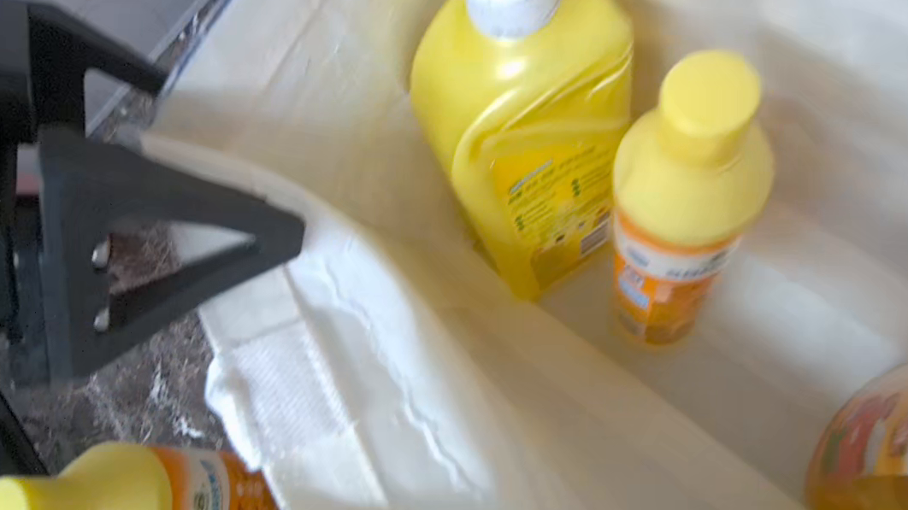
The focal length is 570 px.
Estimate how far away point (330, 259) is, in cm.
19.3
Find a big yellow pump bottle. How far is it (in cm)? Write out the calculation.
Position in the image: (519, 87)
Opposite edges: (418, 48), (632, 34)
Span in the image = √((632 − 418)² + (48 − 34)²) = 214 px
Actual span ≈ 8.7 cm
Depth = focal length × actual span ÷ span in the image = 570 × 8.7 ÷ 214 = 23.2 cm
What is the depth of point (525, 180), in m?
0.27
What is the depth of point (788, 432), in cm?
34.6
